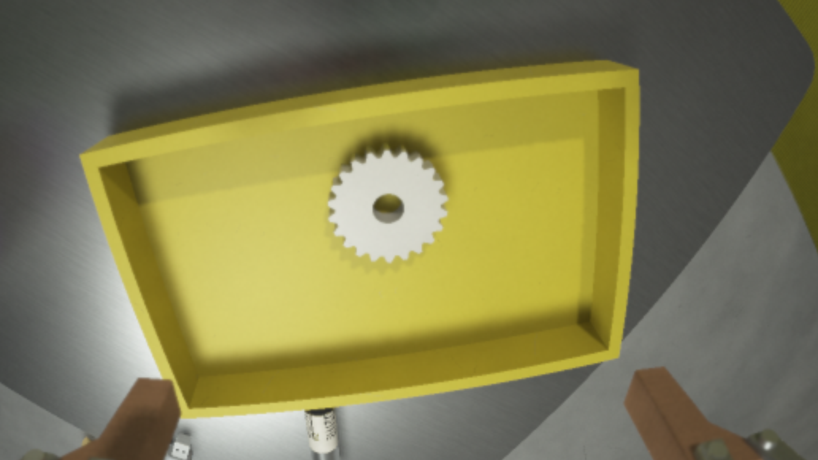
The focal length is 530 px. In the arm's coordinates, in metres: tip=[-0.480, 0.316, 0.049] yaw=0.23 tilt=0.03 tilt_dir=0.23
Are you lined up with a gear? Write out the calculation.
Gear: at (398, 222)
Spot straight below the gripper: (385, 236)
Error right in the image ≈ 0.005 m
Error up in the image ≈ 0.006 m
Image right, in the arm's axes = (cos(yaw), sin(yaw)) = (cos(0.23), sin(0.23)) = (0.974, 0.228)
Image up, in the arm's axes = (-sin(yaw), cos(yaw)) = (-0.228, 0.974)
Move = error right × image right + error up × image up = 0.005 × (0.974, 0.228) + 0.006 × (-0.228, 0.974) = (0.004, 0.007) m
Target = tip + move = (-0.480, 0.316) + (0.004, 0.007) = (-0.476, 0.323) m
Length of the move = √(0.004² + 0.007²) = 0.008 m
Lined up (within 0.02 m)? 0.008 < 0.02, so yes
